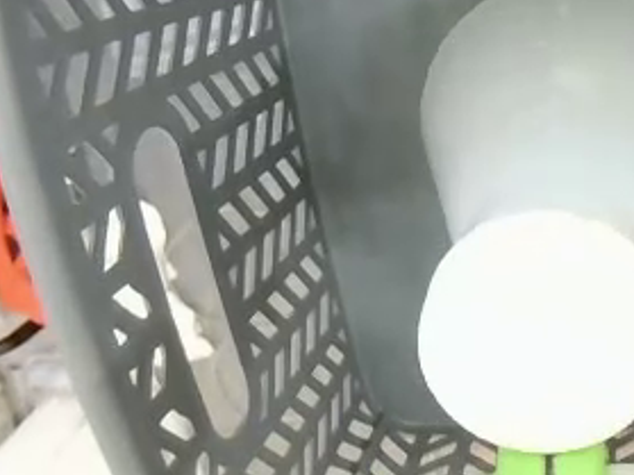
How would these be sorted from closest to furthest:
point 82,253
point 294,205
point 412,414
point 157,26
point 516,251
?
point 516,251
point 82,253
point 157,26
point 294,205
point 412,414

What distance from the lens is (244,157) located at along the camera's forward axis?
238 mm

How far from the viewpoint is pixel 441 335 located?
0.12 meters

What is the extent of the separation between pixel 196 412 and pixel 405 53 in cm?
12.3

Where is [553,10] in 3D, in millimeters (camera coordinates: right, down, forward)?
(64, -63, 216)

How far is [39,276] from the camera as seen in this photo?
170 mm

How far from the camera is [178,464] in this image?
0.20 metres

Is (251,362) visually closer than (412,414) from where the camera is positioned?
Yes

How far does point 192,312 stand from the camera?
20.9 cm

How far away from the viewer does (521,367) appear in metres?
0.12

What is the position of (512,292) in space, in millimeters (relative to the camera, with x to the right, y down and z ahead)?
(28, 8, 117)

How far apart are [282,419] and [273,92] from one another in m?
0.10

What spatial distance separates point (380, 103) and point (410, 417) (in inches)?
4.65

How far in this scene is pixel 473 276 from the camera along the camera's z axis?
119 millimetres

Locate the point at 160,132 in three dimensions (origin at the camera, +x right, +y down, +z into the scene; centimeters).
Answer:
(-3.9, -2.5, 20.0)

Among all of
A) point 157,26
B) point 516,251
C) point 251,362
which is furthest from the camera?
point 251,362

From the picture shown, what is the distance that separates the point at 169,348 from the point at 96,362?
25mm

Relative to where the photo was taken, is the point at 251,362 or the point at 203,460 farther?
the point at 251,362

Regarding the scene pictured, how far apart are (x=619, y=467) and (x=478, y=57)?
130 millimetres

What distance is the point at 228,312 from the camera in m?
0.22

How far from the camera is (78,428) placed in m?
1.53

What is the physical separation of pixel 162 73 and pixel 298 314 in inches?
3.74
